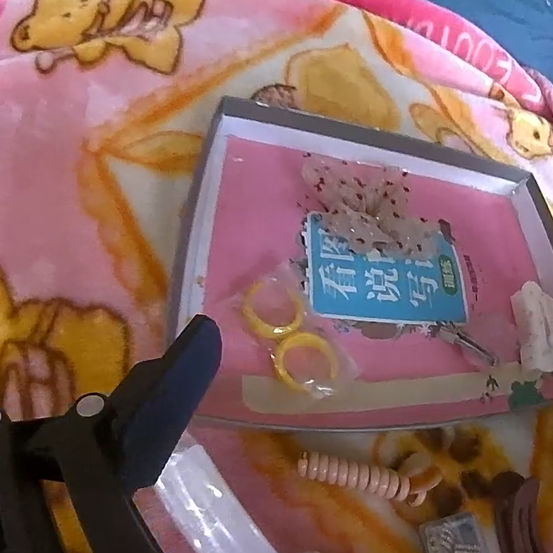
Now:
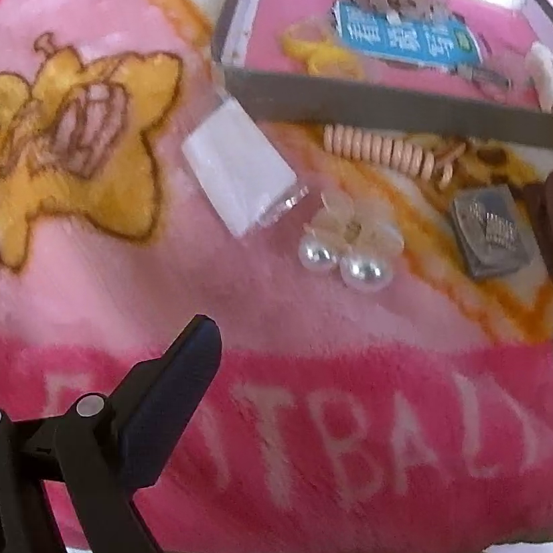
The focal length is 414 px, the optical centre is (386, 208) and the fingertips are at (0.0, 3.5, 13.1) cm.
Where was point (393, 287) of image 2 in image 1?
out of view
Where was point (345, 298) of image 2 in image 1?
out of view
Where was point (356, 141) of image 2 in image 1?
[332, 471]
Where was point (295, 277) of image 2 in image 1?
out of view
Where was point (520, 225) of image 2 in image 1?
[484, 537]
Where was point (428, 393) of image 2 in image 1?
out of view
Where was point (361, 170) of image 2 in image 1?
[334, 494]
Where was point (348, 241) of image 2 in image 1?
out of view
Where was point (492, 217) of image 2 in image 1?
[460, 548]
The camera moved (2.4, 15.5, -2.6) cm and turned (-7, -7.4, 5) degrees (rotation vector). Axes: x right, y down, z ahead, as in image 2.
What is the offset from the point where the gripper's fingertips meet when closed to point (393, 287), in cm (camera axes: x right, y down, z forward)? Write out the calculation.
Match in image 1: out of view, so can't triangulate
Estimated depth ~ 19.3 cm
Right of the camera = (x - centre x) * depth / focal length = (393 - 386) * 19.3 / 414 = 0.3 cm
Down from the camera = (y - centre y) * depth / focal length = (287 - 208) * 19.3 / 414 = 3.7 cm
From the fingertips = (right, down, depth) - fingertips = (0.3, 3.7, 19.3) - (0.0, 3.5, 13.1) = (0.3, 0.2, 6.2) cm
Would closing now pinch that exact spot? no
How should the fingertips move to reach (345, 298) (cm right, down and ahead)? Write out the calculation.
Match in image 1: out of view, so can't triangulate
Estimated depth ~ 18.2 cm
Right of the camera ~ -1.9 cm
Down from the camera ~ 4.1 cm
From the fingertips = (right, down, depth) - fingertips = (-1.9, 4.1, 18.2) - (0.0, 3.5, 13.1) = (-1.9, 0.6, 5.1) cm
Would closing now pinch that exact spot? no
